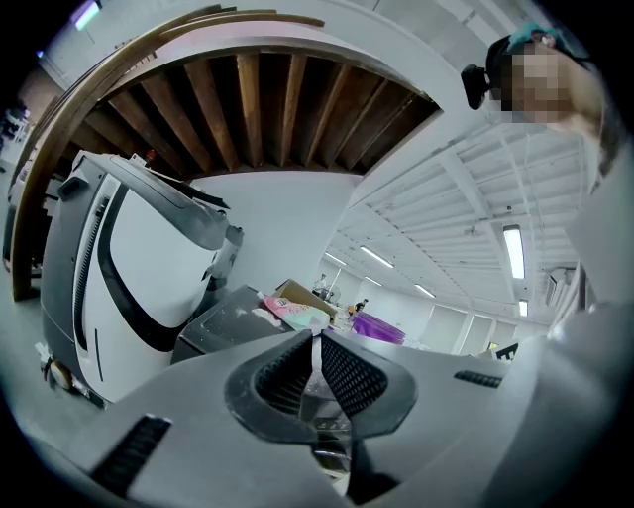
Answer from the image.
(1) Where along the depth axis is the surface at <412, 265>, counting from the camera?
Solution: Somewhere near 362.9 cm.
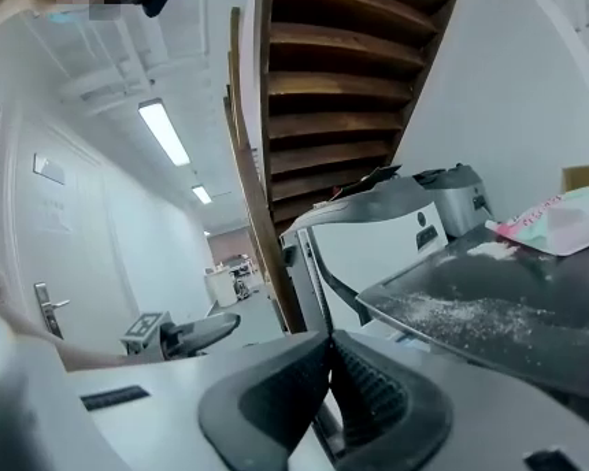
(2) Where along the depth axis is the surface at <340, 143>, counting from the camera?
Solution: Somewhere near 156.6 cm.
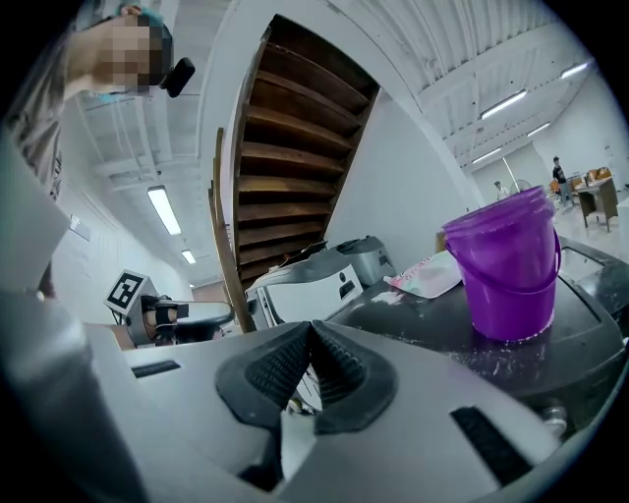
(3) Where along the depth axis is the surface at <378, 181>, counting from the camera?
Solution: Somewhere near 135.2 cm.
